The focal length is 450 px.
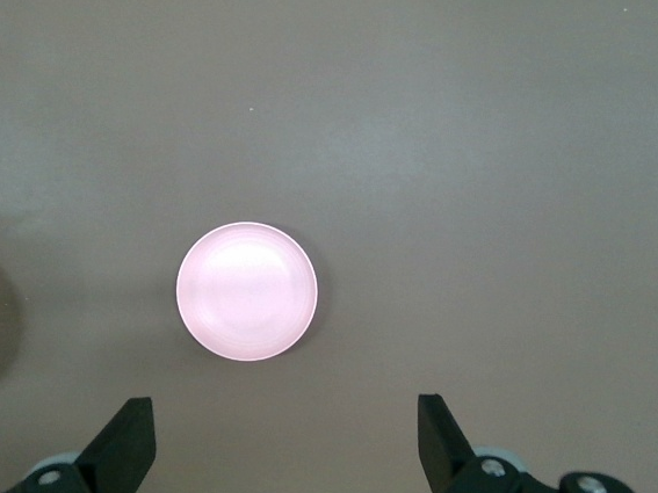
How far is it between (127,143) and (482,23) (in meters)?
0.531

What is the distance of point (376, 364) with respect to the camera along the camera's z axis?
0.667m

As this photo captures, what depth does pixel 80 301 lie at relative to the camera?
2.105 feet

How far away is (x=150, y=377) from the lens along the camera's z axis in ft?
2.149

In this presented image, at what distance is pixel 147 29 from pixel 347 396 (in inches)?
23.58

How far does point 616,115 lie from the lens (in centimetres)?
65.0

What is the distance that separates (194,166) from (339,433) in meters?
0.446

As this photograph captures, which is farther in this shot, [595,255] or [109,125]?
[595,255]

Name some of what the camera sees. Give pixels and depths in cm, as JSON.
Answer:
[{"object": "pink plate", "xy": [247, 291], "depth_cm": 64.2}]

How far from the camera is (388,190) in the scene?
2.121ft

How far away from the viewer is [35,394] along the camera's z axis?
2.134ft

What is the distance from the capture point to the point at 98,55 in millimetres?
614

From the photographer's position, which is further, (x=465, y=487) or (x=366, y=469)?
(x=366, y=469)

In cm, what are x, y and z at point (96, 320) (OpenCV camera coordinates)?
(-33.9, 10.9, 64.5)

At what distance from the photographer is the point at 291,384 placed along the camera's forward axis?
664 millimetres

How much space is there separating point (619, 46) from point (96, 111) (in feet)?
2.455

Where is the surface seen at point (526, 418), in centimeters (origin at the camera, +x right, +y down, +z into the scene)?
(29.7, 25.8, 68.3)

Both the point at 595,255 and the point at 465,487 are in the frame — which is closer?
the point at 465,487
